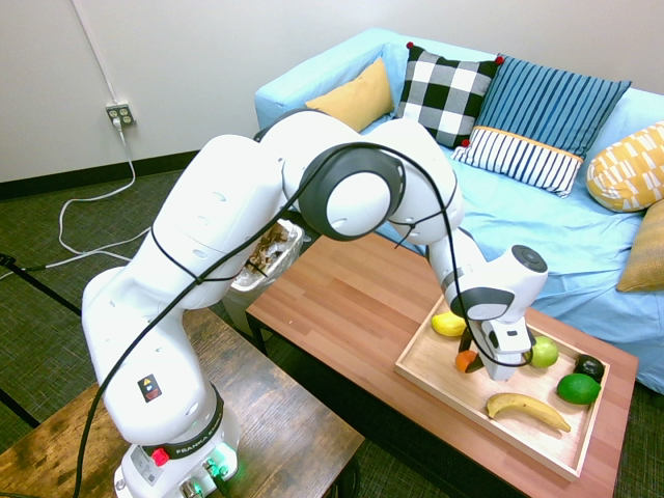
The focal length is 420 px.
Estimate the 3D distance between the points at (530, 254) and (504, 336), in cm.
16.6
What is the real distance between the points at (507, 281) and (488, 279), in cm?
3.4
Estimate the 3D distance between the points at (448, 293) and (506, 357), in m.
0.179
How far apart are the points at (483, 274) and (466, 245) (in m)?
0.076
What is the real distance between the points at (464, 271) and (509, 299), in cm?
8.9
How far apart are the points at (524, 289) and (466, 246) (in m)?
0.125
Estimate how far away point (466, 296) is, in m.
0.720
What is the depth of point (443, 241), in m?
0.563
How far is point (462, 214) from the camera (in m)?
0.551
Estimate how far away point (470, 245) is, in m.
0.788
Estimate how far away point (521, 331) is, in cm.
79.8
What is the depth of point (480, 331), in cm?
88.2
